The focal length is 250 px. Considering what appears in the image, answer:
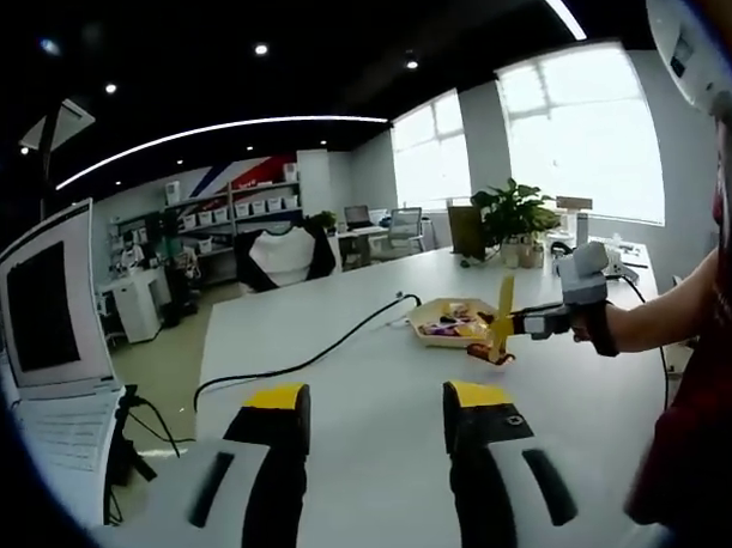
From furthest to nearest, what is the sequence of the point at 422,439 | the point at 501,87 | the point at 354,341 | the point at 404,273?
the point at 501,87 > the point at 404,273 > the point at 354,341 > the point at 422,439

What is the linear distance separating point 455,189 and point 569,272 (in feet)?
10.61

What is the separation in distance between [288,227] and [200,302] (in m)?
3.35

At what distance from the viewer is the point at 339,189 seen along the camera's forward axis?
5.20 m

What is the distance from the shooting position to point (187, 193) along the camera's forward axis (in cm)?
392.9

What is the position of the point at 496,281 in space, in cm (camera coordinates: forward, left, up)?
(77.1, -44.0, -2.7)

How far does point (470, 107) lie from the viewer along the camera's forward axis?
94.93 inches

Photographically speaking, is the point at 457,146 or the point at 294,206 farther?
the point at 294,206

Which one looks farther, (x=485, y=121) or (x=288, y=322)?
(x=485, y=121)

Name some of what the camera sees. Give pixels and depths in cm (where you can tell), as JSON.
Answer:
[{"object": "packet", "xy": [492, 354], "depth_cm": 33.7}, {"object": "open laptop", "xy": [48, 306]}, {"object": "black cable", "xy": [327, 351]}]

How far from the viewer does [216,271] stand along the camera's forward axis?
4.20 m

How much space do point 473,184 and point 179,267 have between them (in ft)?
14.05

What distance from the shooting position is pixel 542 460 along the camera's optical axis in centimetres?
4.2

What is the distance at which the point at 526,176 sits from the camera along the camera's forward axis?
212.8 centimetres

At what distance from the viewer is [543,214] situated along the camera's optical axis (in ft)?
2.85

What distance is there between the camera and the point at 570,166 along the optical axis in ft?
5.39

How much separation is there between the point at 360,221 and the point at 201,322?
2.50 meters

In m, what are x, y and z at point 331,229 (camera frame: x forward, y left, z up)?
(3.135, 0.442, 0.567)
